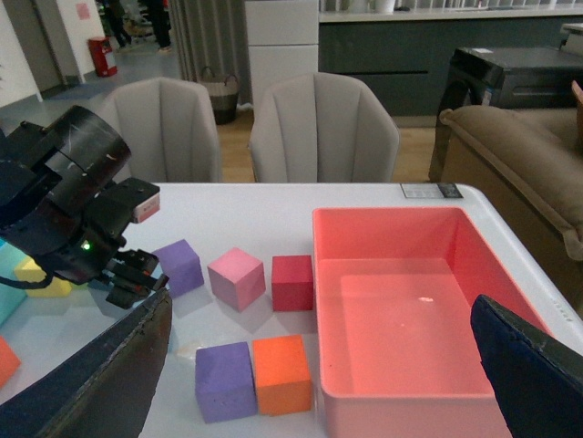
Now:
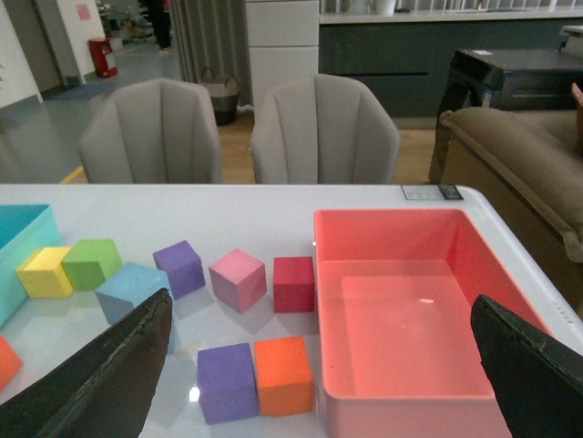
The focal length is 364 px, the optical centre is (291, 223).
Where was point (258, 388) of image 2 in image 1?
[256, 387]
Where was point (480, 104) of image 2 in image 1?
[480, 102]
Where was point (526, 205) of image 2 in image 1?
[525, 204]
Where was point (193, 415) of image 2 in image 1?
[192, 414]
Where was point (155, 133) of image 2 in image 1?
[154, 132]
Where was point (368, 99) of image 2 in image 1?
[367, 98]
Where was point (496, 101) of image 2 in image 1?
[496, 100]
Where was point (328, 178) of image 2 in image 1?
[327, 177]
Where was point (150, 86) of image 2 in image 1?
[149, 85]
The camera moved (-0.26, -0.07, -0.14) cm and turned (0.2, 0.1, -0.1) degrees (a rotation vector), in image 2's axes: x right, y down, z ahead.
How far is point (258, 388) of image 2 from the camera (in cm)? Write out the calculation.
In image 1: (256, 387)
Lens distortion: small
Corrected for the turn = (256, 387) rotated by (-0.2, -0.1, 0.1) degrees = (255, 388)
Shift in x = 255 − 258 = -3 px, too small to triangulate
Estimated depth ≈ 39.0 cm
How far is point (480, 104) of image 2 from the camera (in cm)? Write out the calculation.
In image 1: (480, 102)
Lens distortion: small
Corrected for the turn = (480, 102) rotated by (-0.2, -0.1, 0.1) degrees = (479, 104)
Shift in x = 479 − 480 = -1 px, too small to triangulate
Estimated depth ≈ 178.9 cm
